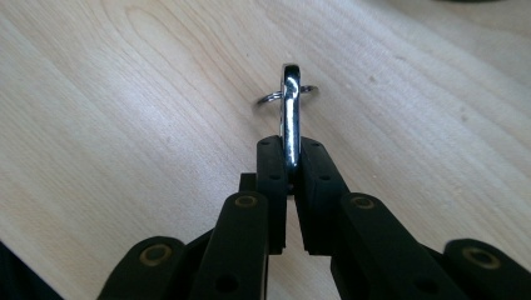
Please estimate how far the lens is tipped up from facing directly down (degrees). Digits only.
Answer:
6
